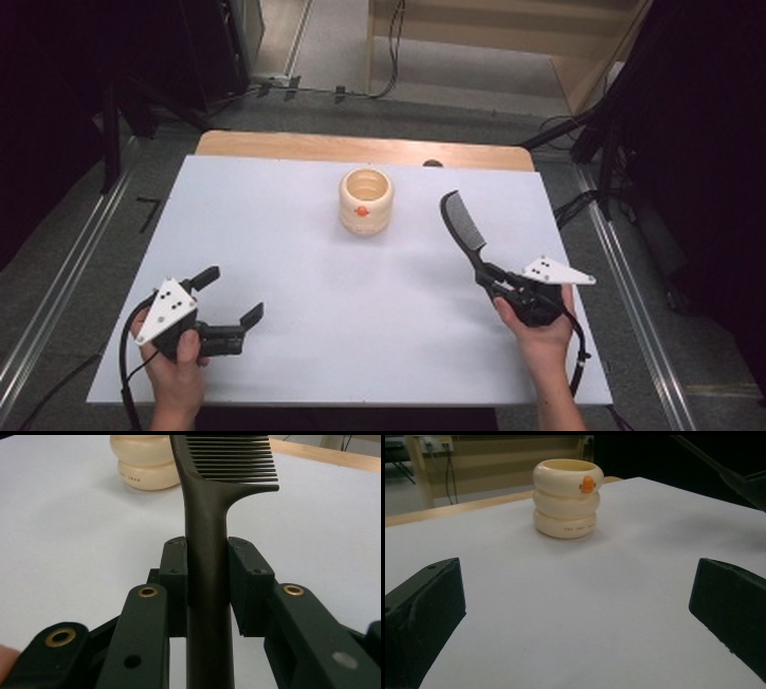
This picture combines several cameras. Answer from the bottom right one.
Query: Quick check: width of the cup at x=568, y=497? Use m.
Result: Around 0.096 m, I'd say.
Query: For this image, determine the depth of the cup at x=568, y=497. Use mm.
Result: 315 mm from the camera.
